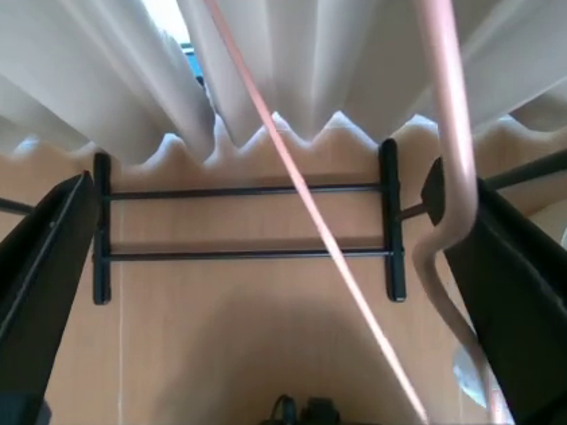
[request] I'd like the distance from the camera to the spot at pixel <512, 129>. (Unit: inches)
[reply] I'd estimate 45.9 in.
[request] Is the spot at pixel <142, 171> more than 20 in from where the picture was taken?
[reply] Yes
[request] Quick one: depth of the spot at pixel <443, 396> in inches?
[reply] Close to 41.8 in.
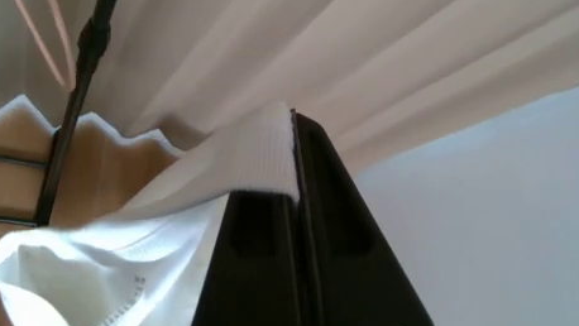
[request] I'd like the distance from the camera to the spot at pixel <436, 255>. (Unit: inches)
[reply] I'd estimate 44.7 in.
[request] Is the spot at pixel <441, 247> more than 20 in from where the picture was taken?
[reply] Yes
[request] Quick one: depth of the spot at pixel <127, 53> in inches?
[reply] Close to 32.2 in.
